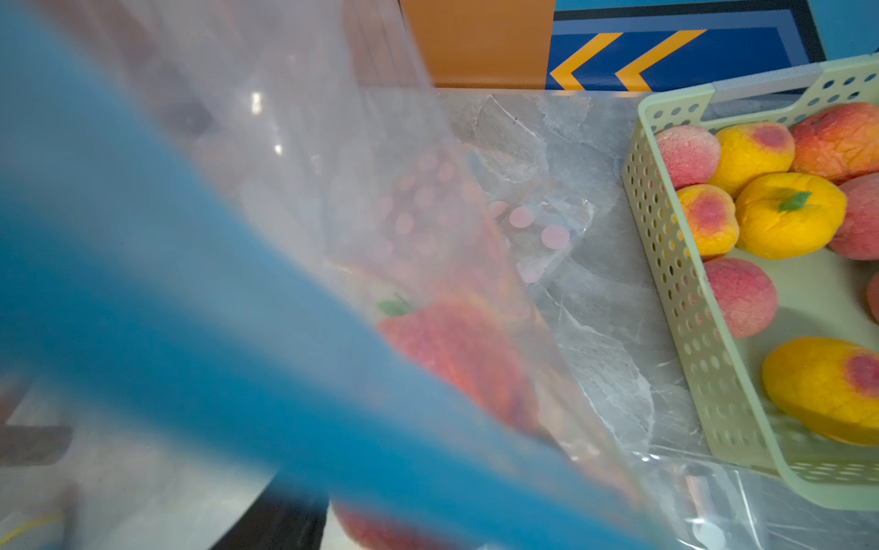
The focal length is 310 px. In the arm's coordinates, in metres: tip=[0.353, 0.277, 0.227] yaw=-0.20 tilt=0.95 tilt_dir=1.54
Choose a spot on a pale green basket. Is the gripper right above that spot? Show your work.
Pale green basket: pixel (752, 436)
Going straight down, the gripper lands at: (484, 439)
Gap right in the picture ~ 0.169 m
Gap up in the picture ~ 0.004 m
Picture right, in the arm's axes = (cos(yaw), sin(yaw)) = (cos(-0.20), sin(-0.20)) = (0.980, -0.199)
Picture up, in the arm's axes = (-sin(yaw), cos(yaw)) = (0.199, 0.980)
Move = gap right * picture right + gap up * picture up = 0.169 * (0.980, -0.199) + 0.004 * (0.199, 0.980) = (0.166, -0.030) m
Target = tip + move = (0.353, 0.277) + (0.166, -0.030) = (0.519, 0.247) m
Length of the move = sqrt(0.166**2 + (-0.030)**2) = 0.169 m
Lined up (within 0.02 m)? 0.169 >= 0.02, so no
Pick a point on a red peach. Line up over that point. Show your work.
Red peach: pixel (746, 294)
Going straight down, the gripper lands at: (484, 439)
Gap right in the picture ~ 0.198 m
Gap up in the picture ~ 0.088 m
Picture right, in the arm's axes = (cos(yaw), sin(yaw)) = (cos(-0.20), sin(-0.20)) = (0.980, -0.199)
Picture up, in the arm's axes = (-sin(yaw), cos(yaw)) = (0.199, 0.980)
Move = gap right * picture right + gap up * picture up = 0.198 * (0.980, -0.199) + 0.088 * (0.199, 0.980) = (0.212, 0.047) m
Target = tip + move = (0.353, 0.277) + (0.212, 0.047) = (0.565, 0.324) m
Length of the move = sqrt(0.212**2 + 0.047**2) = 0.217 m
Lined up already (within 0.02 m)? 0.217 >= 0.02, so no
